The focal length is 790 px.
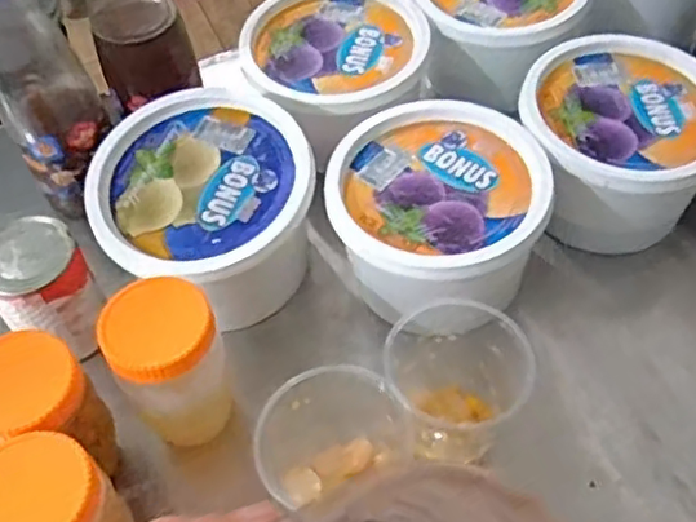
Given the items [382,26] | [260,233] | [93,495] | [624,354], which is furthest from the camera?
[382,26]

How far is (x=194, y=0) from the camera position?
2531 mm

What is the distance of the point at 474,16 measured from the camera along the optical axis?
2.447 ft

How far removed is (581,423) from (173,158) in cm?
38.3

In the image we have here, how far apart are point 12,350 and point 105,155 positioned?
19.1 centimetres

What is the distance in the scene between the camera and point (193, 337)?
1.708 ft

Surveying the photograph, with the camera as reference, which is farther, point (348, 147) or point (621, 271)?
point (621, 271)

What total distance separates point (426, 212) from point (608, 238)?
187mm

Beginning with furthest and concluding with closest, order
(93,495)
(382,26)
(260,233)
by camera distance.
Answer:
1. (382,26)
2. (260,233)
3. (93,495)

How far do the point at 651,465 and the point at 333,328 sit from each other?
28.1 centimetres

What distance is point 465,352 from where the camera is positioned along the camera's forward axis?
542mm

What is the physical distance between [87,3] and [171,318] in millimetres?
274

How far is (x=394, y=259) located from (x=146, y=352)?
18.3cm

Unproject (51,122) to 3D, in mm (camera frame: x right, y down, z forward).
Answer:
(-252, -118, 683)

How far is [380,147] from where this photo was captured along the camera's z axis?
2.103 ft

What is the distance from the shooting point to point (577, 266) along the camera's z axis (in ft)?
2.267

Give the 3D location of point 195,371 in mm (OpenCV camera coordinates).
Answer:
(-100, 73, 525)

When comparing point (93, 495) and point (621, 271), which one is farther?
point (621, 271)

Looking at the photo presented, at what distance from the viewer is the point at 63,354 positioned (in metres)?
0.511

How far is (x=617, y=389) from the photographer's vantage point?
63.8 centimetres

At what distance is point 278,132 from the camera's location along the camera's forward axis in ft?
2.081

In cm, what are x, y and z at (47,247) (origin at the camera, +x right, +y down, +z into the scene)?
(-22.6, -1.0, 60.5)

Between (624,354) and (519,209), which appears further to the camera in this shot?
(624,354)
